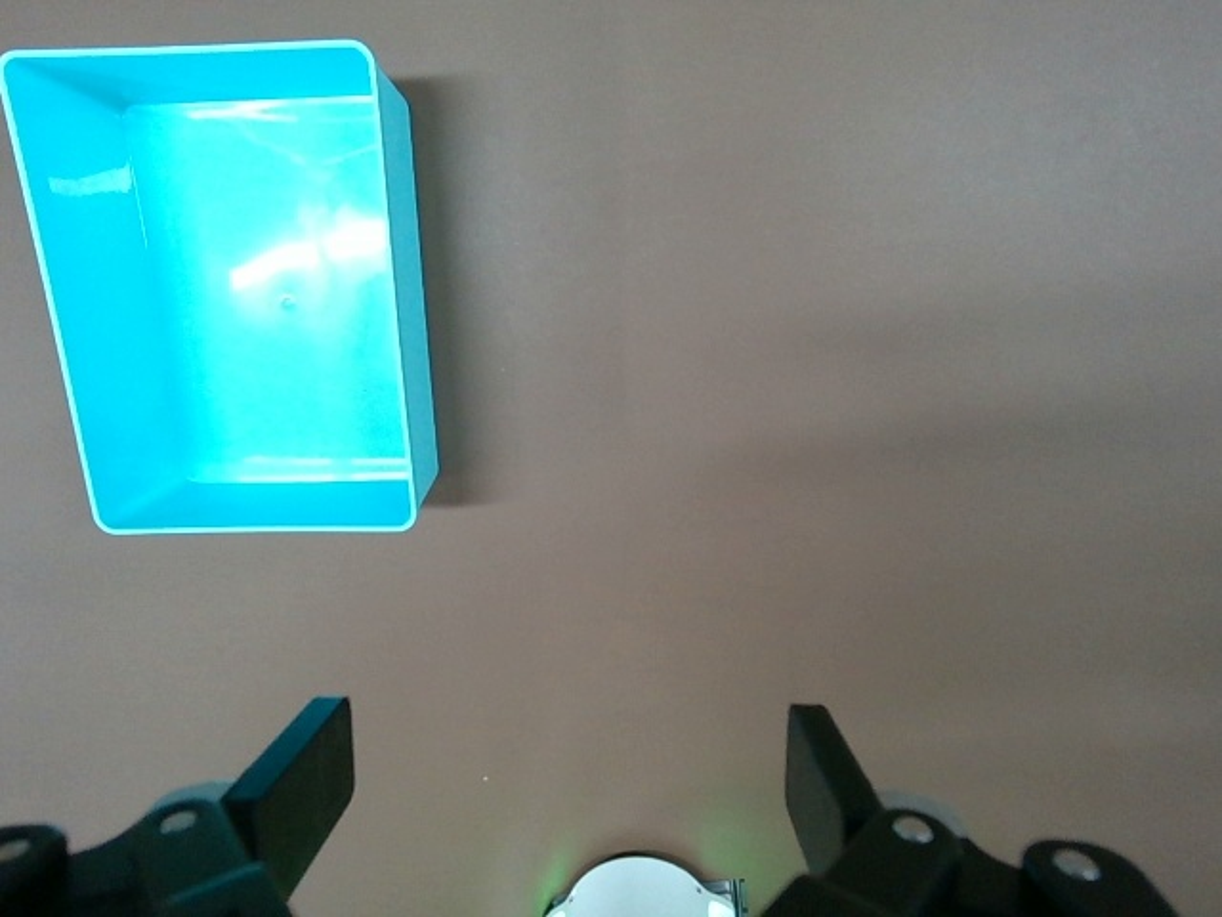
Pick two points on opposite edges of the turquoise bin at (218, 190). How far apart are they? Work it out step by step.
Real span ≈ 32.6 cm
Edge pixels: (200, 47), (240, 531)
Span in the image = √((240 - 200)² + (531 - 47)²) = 486 px
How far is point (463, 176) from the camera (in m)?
0.570
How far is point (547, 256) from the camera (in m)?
0.583
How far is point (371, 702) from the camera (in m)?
0.689
